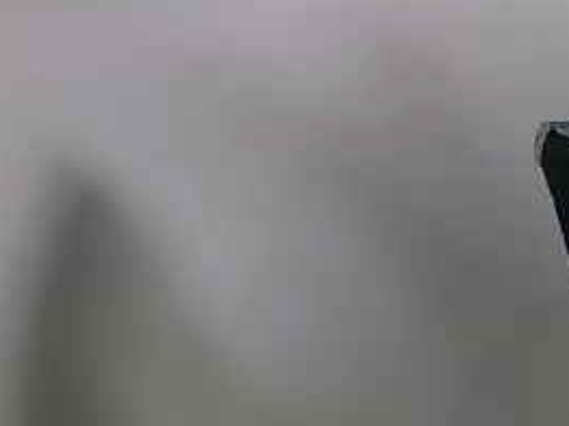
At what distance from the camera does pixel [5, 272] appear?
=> ~4.9 in
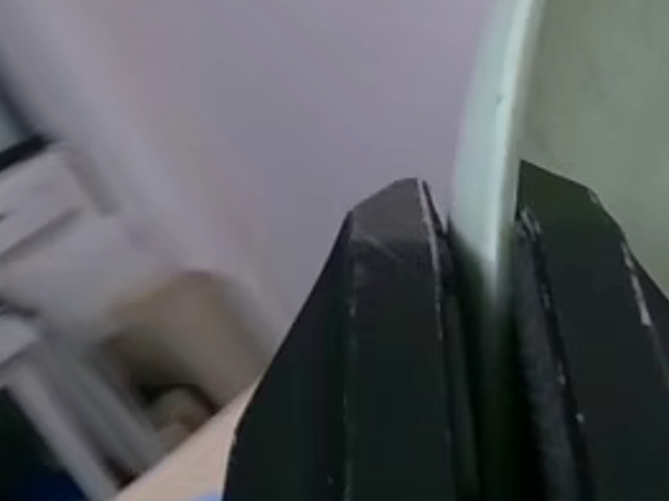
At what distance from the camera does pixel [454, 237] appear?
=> ~3.2 in
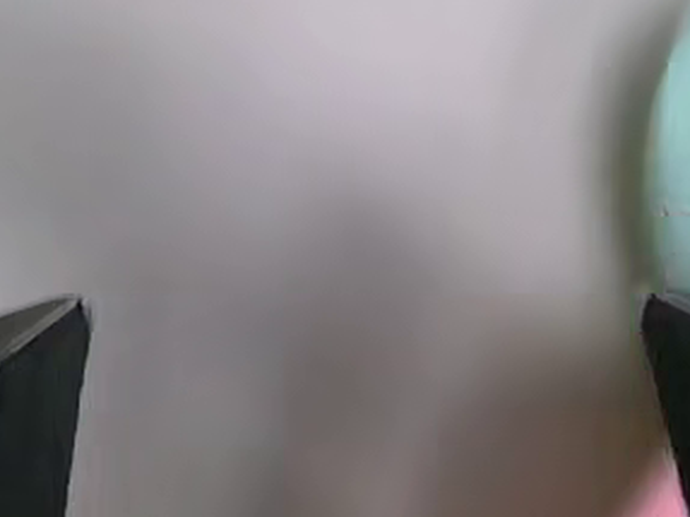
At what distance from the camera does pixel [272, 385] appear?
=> ~6.9 in
